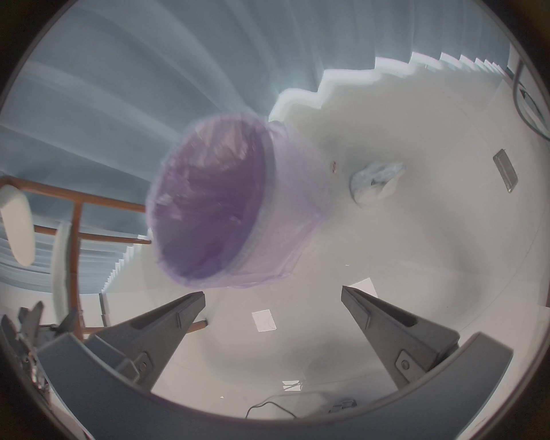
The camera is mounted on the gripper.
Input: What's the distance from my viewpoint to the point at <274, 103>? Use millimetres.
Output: 401
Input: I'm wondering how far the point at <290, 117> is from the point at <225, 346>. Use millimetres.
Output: 763
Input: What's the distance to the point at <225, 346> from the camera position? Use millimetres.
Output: 369
